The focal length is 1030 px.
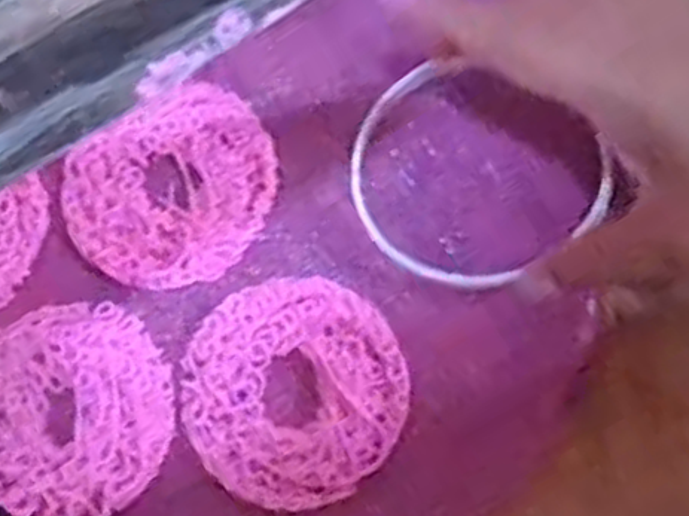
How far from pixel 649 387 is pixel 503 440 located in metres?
0.057

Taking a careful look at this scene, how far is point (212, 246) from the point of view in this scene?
380 millimetres

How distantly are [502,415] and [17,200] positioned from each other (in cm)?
19.8

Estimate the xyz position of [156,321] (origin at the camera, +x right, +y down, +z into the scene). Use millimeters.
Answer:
(-70, 24, 377)

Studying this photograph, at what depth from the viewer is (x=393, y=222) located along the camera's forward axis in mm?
390

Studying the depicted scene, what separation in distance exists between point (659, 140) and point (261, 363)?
6.02 inches

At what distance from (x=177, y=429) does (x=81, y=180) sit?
10.1cm

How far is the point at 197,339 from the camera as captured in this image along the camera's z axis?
14.66 inches

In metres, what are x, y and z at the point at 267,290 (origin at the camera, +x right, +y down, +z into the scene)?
(-0.029, 0.012, 0.376)

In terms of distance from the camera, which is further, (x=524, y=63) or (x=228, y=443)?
(x=228, y=443)

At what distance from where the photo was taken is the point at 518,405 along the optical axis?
0.381m

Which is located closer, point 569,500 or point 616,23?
point 616,23

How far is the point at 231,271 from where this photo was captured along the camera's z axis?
0.383 meters

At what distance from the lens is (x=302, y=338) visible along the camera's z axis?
374 millimetres

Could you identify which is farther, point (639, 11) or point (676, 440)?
point (676, 440)

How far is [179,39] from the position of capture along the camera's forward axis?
0.209 m

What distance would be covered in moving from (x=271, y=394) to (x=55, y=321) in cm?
8.3

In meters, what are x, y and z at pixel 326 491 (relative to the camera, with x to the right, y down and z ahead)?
(-0.007, 0.082, 0.363)

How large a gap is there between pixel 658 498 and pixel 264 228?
0.172 meters

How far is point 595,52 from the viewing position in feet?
1.083

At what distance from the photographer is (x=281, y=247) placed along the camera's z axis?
0.385 meters
